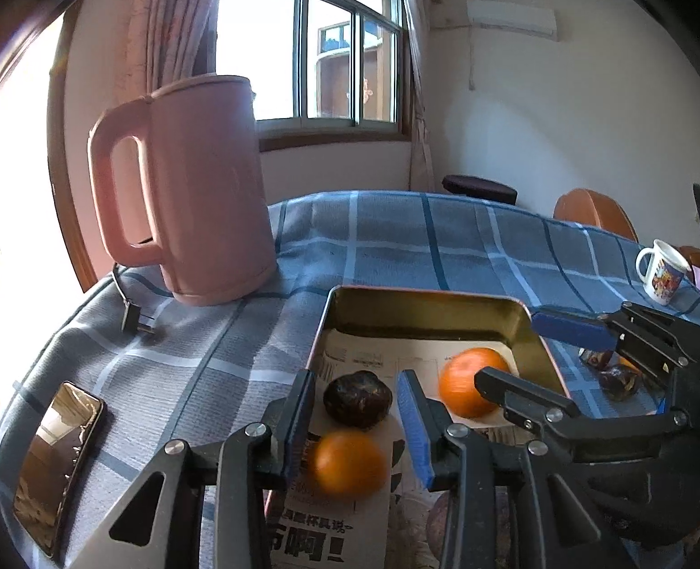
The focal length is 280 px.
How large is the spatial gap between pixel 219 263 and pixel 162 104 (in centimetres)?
17.0

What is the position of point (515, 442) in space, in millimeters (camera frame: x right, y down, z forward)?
(105, 97, 131)

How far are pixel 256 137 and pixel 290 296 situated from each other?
17.7 centimetres

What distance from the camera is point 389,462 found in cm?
13.1

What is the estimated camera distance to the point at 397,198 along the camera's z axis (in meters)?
0.39

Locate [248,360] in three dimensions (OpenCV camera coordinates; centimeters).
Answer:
(-7.7, 5.6, 19.4)

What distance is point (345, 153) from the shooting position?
5.065 ft

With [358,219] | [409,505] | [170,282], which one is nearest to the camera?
[409,505]

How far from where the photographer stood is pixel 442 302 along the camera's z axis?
201 millimetres

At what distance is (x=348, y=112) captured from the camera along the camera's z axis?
160.4cm

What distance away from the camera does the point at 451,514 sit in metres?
0.04

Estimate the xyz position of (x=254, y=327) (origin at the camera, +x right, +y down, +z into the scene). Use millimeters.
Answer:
(-83, 36, 228)

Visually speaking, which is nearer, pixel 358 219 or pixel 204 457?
pixel 204 457

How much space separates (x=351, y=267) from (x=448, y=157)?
99.49 inches

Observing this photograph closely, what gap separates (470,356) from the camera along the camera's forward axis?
0.502 feet

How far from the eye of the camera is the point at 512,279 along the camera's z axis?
294mm

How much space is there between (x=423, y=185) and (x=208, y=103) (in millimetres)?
2409

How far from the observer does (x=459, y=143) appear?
7.218 feet

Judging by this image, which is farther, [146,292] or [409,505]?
[146,292]

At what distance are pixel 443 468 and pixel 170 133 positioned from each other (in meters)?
0.29

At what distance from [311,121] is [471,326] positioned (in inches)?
57.62

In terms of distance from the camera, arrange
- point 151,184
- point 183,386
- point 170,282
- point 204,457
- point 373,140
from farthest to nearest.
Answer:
point 373,140 > point 170,282 > point 151,184 > point 183,386 > point 204,457

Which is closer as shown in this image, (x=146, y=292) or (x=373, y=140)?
(x=146, y=292)
